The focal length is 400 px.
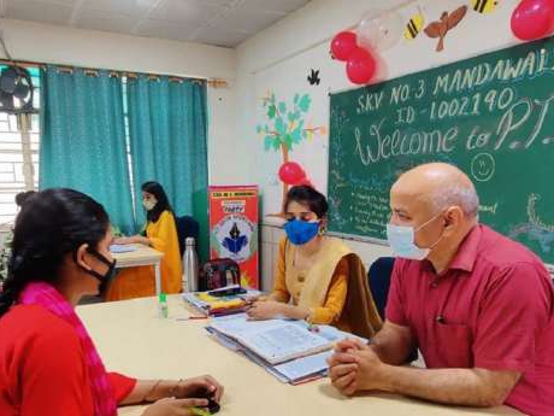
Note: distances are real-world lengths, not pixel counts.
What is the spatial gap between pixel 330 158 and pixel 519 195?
1491 mm

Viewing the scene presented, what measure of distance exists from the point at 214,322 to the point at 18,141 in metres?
3.41

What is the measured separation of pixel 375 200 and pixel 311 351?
73.4 inches

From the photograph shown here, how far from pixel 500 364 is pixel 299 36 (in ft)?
10.8

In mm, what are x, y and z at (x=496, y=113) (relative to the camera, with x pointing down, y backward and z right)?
(-503, -2212, 1169)

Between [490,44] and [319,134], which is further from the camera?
[319,134]

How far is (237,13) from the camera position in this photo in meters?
3.65

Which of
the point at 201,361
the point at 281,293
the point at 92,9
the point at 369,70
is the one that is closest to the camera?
the point at 201,361

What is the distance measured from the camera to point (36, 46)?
3688mm

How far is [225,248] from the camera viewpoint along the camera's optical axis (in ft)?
13.2

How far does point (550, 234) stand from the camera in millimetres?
2033

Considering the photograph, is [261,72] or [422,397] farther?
[261,72]

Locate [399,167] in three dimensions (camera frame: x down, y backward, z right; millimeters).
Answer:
(-277, -2757, 821)

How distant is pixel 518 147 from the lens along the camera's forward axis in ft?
7.00

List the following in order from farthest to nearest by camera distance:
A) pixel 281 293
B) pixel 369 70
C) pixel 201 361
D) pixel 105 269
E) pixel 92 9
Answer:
pixel 92 9, pixel 369 70, pixel 281 293, pixel 201 361, pixel 105 269

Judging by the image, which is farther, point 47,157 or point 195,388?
point 47,157

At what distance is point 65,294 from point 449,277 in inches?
40.6

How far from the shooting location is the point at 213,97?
4.63 m

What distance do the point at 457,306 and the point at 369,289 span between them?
28.9 inches

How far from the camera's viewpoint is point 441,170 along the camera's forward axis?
117 centimetres

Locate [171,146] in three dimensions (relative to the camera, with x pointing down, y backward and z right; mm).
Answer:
(-681, -4356, -1176)

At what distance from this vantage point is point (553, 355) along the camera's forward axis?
1.09 meters

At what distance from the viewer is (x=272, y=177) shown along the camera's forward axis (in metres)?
4.18
